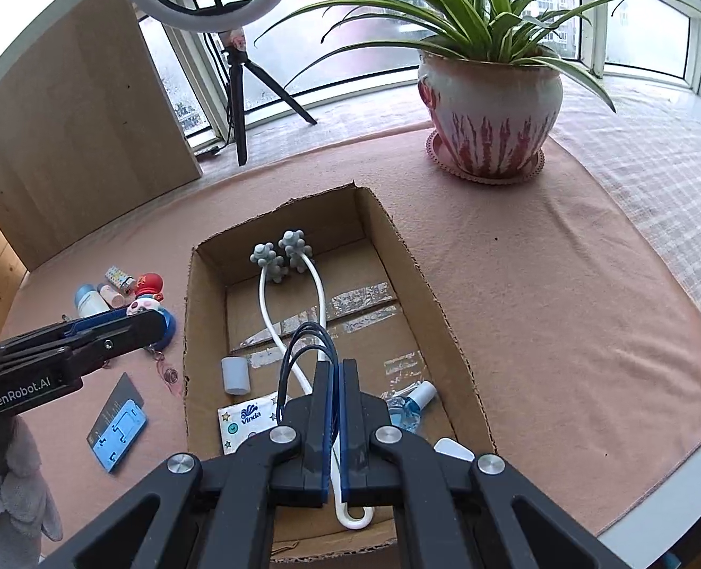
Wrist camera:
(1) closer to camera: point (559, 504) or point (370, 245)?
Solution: Point (559, 504).
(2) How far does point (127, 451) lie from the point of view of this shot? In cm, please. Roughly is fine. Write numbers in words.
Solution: Twenty-three centimetres.
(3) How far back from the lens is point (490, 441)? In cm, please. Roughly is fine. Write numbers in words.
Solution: Fourteen centimetres.
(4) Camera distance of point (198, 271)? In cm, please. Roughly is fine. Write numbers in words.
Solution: Twenty-six centimetres.
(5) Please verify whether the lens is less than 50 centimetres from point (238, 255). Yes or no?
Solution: Yes.
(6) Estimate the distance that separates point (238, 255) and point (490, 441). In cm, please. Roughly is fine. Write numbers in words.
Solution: Twenty-five centimetres.
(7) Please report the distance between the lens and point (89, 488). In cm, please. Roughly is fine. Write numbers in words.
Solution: Twenty centimetres.
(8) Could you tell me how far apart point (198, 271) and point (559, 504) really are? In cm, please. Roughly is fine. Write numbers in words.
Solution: Thirty-three centimetres.
